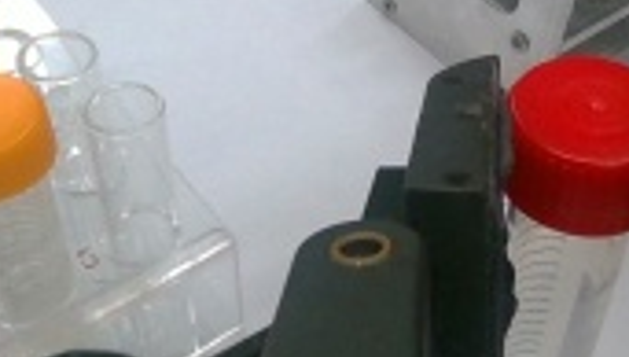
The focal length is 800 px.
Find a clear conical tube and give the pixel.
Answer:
(553, 336)

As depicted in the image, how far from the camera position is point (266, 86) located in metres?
0.324

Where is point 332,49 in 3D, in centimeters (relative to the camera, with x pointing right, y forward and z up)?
(0.8, 34.0, 5.4)

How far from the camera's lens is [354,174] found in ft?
0.966

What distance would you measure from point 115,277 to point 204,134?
130mm

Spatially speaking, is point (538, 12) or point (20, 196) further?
point (538, 12)

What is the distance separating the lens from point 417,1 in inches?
12.98

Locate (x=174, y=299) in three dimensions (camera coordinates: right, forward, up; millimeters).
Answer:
(-29, 190, -26)

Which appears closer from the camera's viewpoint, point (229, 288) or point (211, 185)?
point (229, 288)

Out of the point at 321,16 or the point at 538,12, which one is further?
the point at 321,16

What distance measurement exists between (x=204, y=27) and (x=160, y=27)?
0.67 inches

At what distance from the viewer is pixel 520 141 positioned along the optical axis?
86 millimetres

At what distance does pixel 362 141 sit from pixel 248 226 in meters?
0.056

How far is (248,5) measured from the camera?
35.5 centimetres

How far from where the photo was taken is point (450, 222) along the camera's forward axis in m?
0.072

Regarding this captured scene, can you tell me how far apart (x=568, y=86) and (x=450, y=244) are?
0.092 ft

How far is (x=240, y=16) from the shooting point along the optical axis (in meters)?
0.350

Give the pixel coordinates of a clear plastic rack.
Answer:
(152,288)

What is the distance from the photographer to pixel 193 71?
1.075 feet
